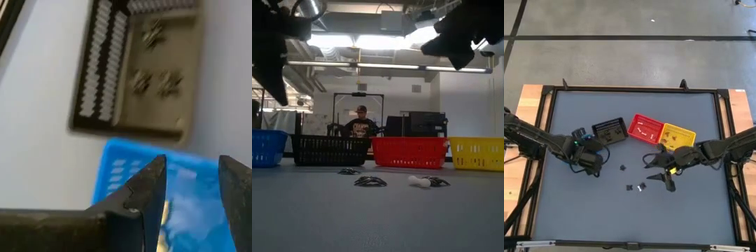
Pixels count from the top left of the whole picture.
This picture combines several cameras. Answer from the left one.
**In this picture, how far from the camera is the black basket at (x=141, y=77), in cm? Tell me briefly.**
From the lens, the black basket at (x=141, y=77) is about 24.3 centimetres away.

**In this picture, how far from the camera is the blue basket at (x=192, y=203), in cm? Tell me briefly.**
From the lens, the blue basket at (x=192, y=203) is about 20.1 centimetres away.

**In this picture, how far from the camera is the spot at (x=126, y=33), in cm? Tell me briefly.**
From the lens, the spot at (x=126, y=33) is about 25.6 centimetres away.

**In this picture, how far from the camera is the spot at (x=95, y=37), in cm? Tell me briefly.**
From the lens, the spot at (x=95, y=37) is about 22.7 centimetres away.

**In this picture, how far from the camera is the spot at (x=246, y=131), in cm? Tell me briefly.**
From the lens, the spot at (x=246, y=131) is about 18.7 centimetres away.

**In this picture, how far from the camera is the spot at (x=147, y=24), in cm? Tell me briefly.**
From the lens, the spot at (x=147, y=24) is about 24.9 centimetres away.

